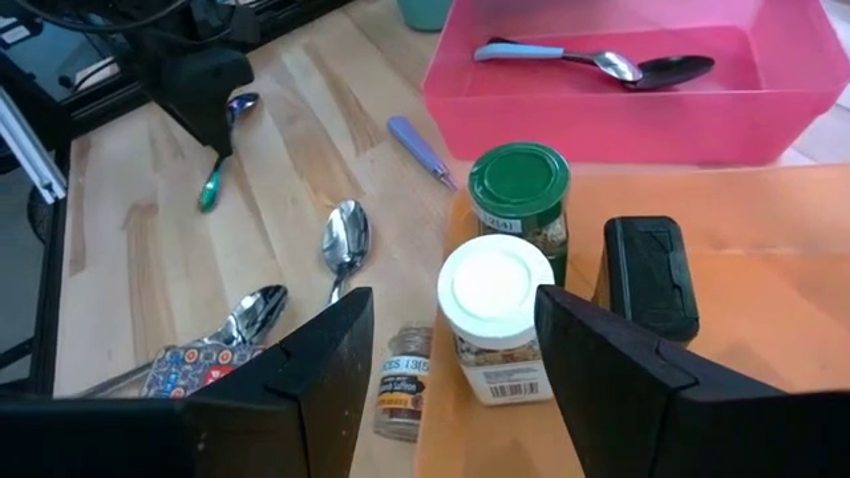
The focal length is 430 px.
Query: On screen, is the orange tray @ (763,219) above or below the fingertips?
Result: The orange tray @ (763,219) appears above the fingertips in the image.
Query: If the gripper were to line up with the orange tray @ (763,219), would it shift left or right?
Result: Going by the photo, right.
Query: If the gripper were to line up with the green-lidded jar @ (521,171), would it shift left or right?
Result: Going by the photo, right.
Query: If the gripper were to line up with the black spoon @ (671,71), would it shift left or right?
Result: Going by the photo, right.
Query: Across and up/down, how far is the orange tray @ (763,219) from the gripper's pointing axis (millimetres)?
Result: Go 179 mm to the right and 20 mm down.
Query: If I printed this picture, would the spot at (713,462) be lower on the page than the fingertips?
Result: Yes.
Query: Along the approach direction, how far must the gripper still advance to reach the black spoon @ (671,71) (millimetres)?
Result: Looks like 267 mm.
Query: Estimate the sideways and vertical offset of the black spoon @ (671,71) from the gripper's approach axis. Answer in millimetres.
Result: The sideways and vertical offset from the gripper's axis to the black spoon @ (671,71) is 183 mm to the right and 59 mm up.
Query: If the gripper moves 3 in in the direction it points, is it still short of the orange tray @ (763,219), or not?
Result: Yes
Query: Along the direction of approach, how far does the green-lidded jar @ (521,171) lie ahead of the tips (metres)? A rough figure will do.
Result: 0.10 m from the fingertips.
